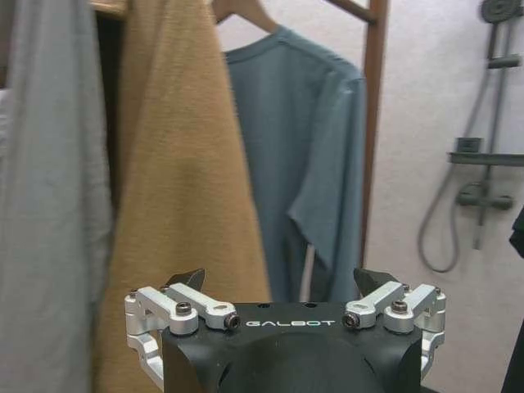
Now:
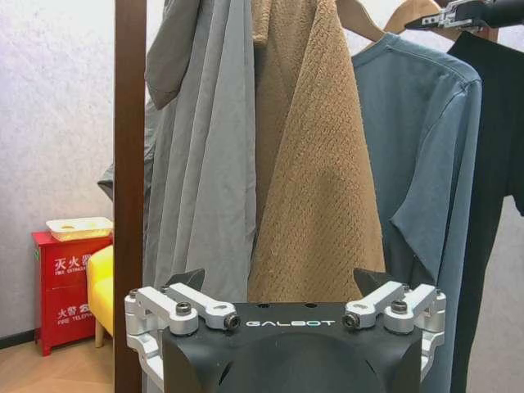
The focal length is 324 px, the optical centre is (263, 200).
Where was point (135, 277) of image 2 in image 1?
out of view
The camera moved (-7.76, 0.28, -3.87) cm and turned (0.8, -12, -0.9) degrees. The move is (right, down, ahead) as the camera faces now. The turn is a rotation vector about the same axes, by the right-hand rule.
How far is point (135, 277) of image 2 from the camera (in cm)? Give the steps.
Same point in image 1: out of view, so can't triangulate
Estimated depth ≈ 43.5 cm
